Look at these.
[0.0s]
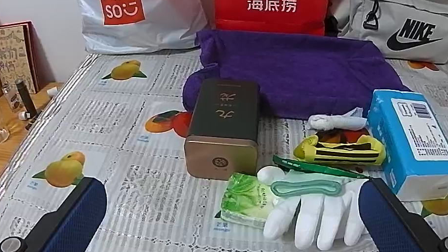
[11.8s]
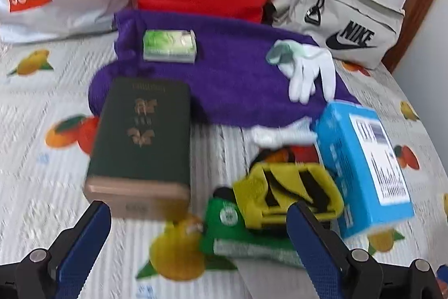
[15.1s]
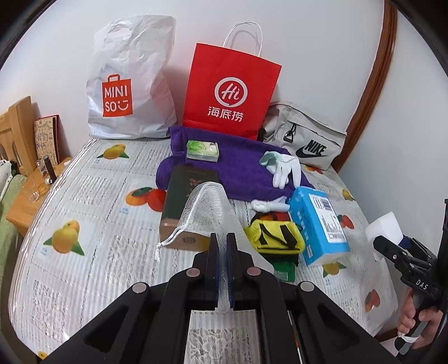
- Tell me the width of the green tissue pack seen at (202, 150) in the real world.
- 7.7 cm.
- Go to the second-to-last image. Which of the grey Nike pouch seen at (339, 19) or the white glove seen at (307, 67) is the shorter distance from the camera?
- The white glove.
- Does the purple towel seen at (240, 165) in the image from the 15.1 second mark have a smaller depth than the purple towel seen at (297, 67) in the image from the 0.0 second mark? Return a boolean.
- True
